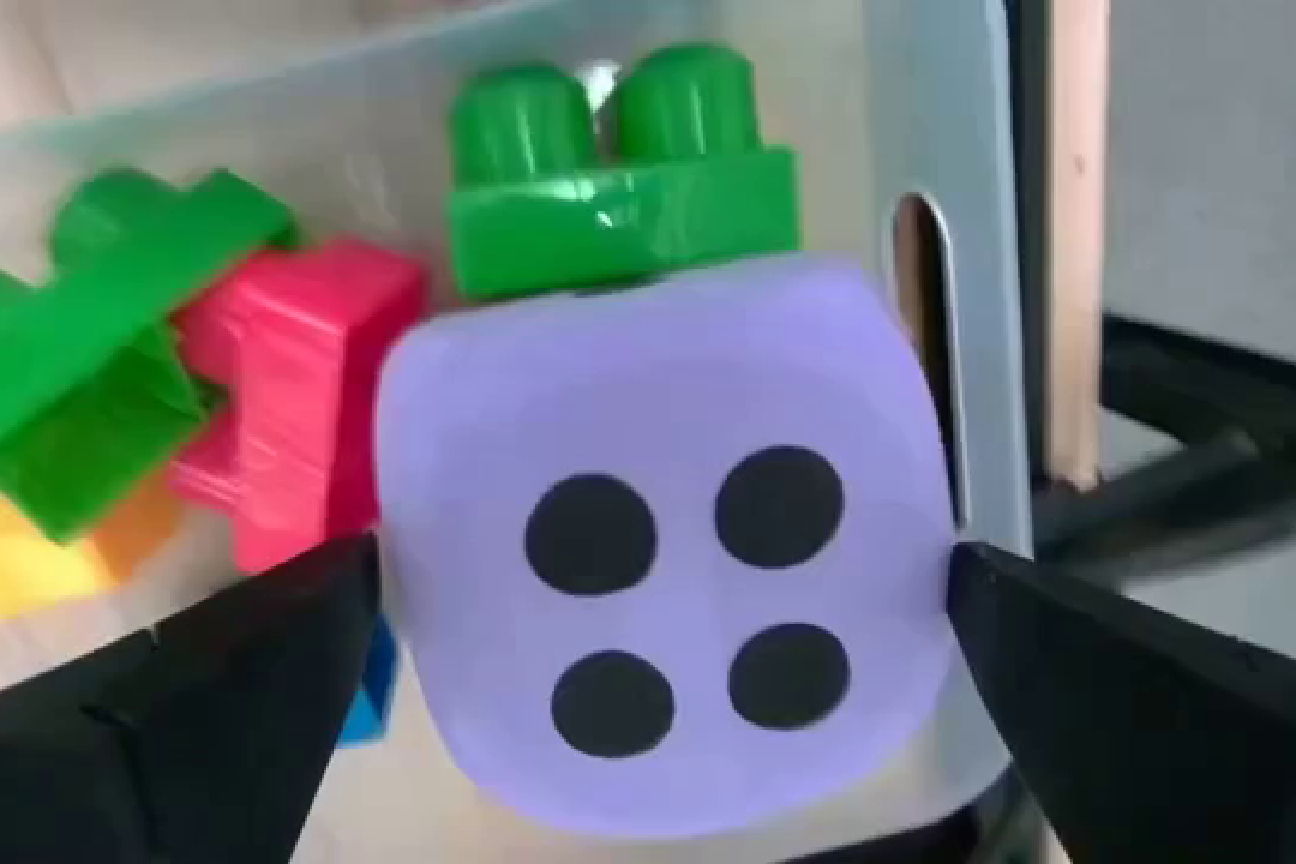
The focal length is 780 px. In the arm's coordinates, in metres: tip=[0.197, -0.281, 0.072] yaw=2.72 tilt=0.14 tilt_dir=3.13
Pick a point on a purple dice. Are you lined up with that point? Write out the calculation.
Purple dice: at (663, 457)
Spot straight below the gripper: (669, 567)
Error right in the picture ≈ -0.001 m
Error up in the picture ≈ 0.017 m
Picture right, in the arm's axes = (cos(yaw), sin(yaw)) = (cos(2.72), sin(2.72)) = (-0.912, 0.409)
Picture up, in the arm's axes = (-sin(yaw), cos(yaw)) = (-0.409, -0.912)
Move = error right · picture right + error up · picture up = -0.001 · (-0.912, 0.409) + 0.017 · (-0.409, -0.912) = (-0.006, -0.016) m
New position = tip + move = (0.197, -0.281) + (-0.006, -0.016) = (0.191, -0.297) m
Distance to move = √((-0.006)² + (-0.016)²) = 0.017 m
Lined up (within 0.02 m)? 0.017 < 0.02, so yes
